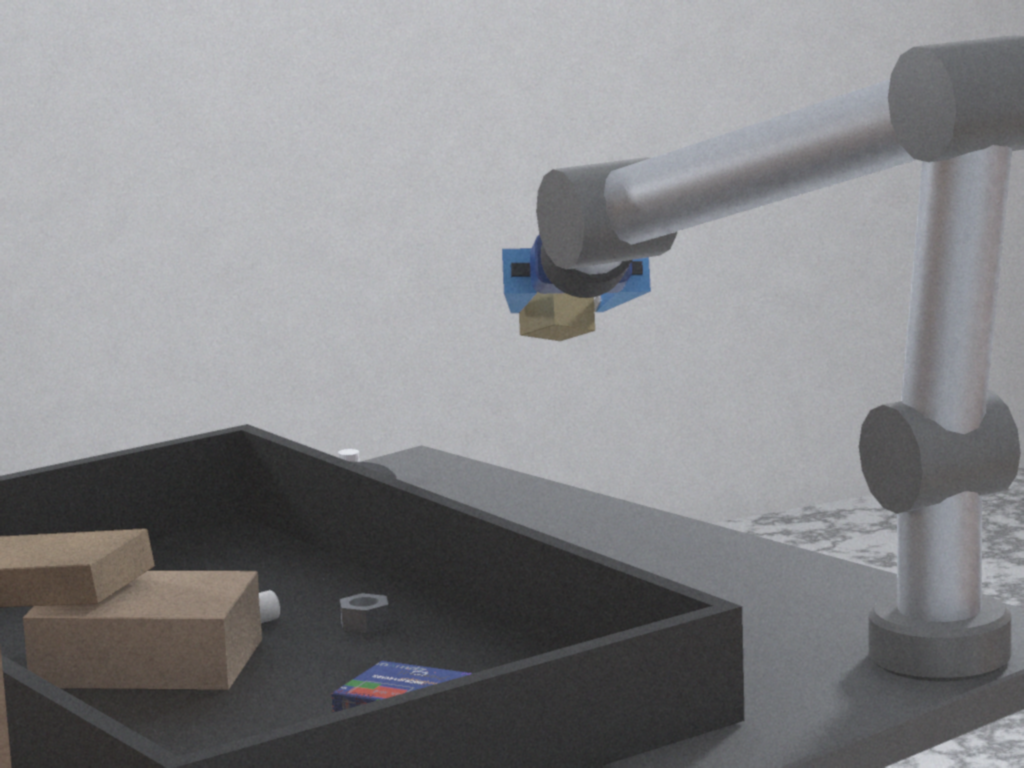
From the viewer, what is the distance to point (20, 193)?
4.544 meters

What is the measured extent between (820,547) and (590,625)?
10.757 feet

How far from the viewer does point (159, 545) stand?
2.129 m

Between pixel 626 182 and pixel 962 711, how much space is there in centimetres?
43.1

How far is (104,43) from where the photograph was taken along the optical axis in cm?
455.2

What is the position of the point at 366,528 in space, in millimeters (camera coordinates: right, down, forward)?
(-107, 106, 2042)

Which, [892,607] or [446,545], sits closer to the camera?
[892,607]

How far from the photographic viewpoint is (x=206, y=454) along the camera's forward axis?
2.157 metres

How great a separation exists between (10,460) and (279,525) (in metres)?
2.566

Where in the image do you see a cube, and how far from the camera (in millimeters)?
(557, 317), 2214 millimeters

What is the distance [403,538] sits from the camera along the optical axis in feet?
6.568

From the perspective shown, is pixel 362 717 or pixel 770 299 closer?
pixel 362 717

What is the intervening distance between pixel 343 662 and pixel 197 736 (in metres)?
0.151

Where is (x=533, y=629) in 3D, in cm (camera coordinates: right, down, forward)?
(1.5, 16.6, 188.4)

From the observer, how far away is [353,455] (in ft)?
7.467

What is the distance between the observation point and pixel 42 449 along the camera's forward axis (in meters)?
4.650

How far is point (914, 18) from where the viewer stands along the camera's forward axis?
17.047 feet

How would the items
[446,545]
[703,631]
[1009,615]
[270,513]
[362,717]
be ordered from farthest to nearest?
[270,513]
[446,545]
[1009,615]
[703,631]
[362,717]
